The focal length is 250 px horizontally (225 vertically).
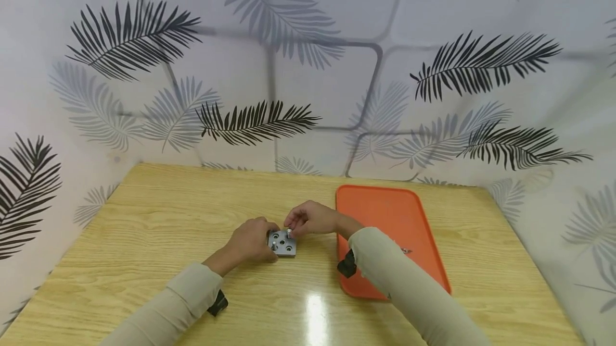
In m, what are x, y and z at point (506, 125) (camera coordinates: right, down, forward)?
(0.422, -0.113, 0.525)

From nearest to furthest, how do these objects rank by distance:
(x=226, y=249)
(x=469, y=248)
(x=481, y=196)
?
(x=226, y=249), (x=469, y=248), (x=481, y=196)

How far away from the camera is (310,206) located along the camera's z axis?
48.7cm

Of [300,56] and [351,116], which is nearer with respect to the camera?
[300,56]

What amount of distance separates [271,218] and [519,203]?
60.9 cm

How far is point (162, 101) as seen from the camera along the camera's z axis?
521 mm

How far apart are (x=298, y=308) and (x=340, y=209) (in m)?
0.260

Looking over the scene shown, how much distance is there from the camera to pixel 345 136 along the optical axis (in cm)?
57.1

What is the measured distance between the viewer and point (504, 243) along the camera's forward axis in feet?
1.928

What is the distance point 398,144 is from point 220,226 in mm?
471

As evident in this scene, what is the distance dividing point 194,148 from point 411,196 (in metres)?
0.573

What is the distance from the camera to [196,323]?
42.9 centimetres

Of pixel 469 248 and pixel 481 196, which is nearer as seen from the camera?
pixel 469 248

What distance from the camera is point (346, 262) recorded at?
0.427m

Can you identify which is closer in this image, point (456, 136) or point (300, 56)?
point (300, 56)

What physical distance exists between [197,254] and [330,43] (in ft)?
1.704

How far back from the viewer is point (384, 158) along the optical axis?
63.8cm

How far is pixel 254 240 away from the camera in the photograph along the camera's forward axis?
17.42 inches

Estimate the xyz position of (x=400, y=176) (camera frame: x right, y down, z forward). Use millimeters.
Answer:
(258, 10, 686)

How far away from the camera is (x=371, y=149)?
612 mm

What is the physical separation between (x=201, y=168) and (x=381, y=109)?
0.504 metres

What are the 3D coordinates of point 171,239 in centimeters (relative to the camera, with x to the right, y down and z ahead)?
(-29.7, 16.0, 54.3)

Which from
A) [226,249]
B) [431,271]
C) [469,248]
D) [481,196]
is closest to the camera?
[226,249]
